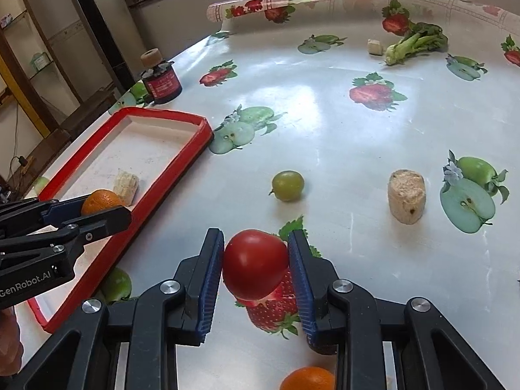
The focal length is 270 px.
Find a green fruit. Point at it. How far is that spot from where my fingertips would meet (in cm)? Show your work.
Where the fingertips would meet: at (256, 241), depth ≈ 12.9 cm
Green fruit: at (288, 183), depth ≈ 22.1 cm
Ahead = object depth − fingertip depth = 22.1 − 12.9 = 9.2 cm
Right of the fingertips ≈ 2.8 cm
Down from the fingertips ≈ -2.4 cm
Distance = √(ahead² + right² + down²) = √(9.2² + 2.8² + (-2.4)²) = 9.9 cm
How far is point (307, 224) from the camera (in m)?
0.212
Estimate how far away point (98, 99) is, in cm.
142.9
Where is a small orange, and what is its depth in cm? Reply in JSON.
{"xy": [101, 199], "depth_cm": 17.0}
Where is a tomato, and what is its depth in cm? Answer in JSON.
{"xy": [255, 257], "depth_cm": 11.2}
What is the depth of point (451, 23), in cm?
35.4
